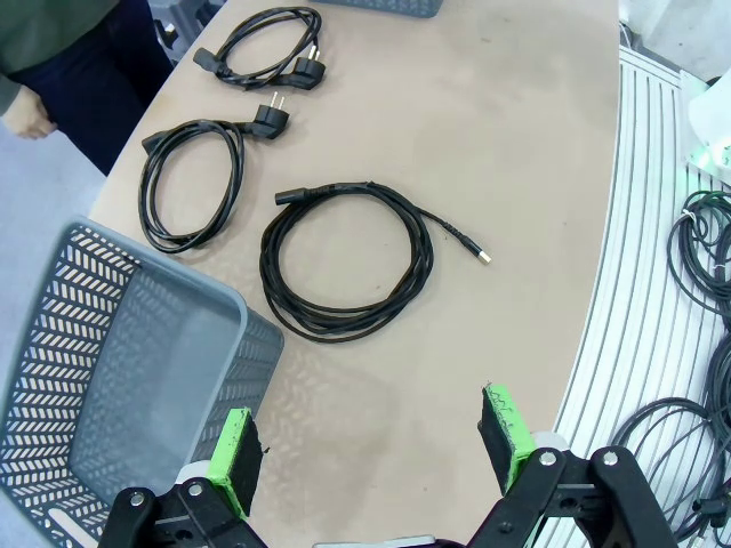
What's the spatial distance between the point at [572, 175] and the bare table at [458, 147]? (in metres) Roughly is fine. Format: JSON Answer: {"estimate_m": 0.13}
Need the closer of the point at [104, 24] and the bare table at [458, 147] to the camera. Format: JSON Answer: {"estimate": "bare table at [458, 147]"}
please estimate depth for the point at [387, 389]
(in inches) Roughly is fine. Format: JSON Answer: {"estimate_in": 15}
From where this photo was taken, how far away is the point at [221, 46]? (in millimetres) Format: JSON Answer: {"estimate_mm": 501}
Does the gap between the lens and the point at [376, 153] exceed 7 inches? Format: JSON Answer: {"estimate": true}
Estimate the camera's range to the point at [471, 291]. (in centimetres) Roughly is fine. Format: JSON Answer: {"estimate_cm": 39}
